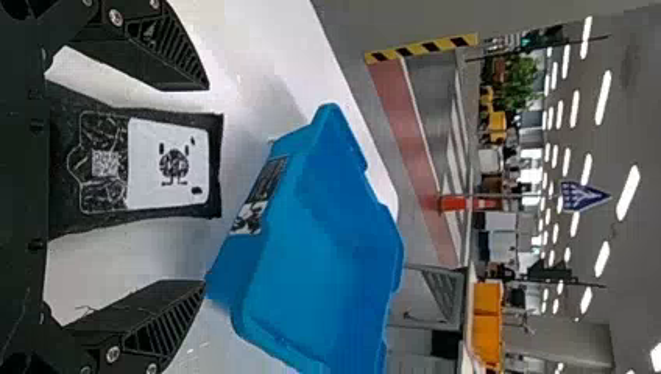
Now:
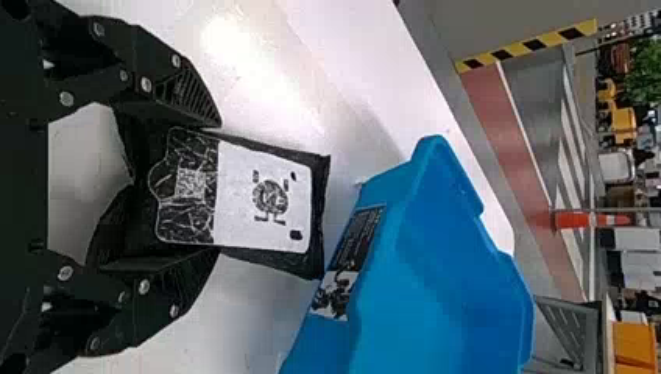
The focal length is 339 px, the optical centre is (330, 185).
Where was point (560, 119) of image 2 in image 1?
[450, 115]
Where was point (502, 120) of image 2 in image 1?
[403, 111]
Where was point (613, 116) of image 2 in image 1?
[490, 117]
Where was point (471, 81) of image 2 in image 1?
[378, 73]
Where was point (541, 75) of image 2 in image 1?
[437, 75]
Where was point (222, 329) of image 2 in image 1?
[158, 239]
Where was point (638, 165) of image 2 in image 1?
[505, 160]
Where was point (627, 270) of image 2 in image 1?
[492, 247]
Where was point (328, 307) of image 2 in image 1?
[245, 227]
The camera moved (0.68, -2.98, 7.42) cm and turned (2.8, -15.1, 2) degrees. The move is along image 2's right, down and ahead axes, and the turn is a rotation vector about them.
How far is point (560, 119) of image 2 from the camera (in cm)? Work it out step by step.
Same point in image 1: (450, 115)
Lens distortion: small
Without the rotation = (450, 115) rotated by (-2.8, 15.1, -2) degrees = (559, 117)
Disparity in y = 117 - 119 = -2 px, too small to triangulate
Depth ≈ 518.4 cm
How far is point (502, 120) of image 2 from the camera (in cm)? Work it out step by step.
Same point in image 1: (403, 111)
Lens distortion: small
Without the rotation = (403, 111) rotated by (-2.8, 15.1, -2) degrees = (501, 118)
Disparity in y = 118 - 120 = -2 px, too small to triangulate
Depth ≈ 311.1 cm
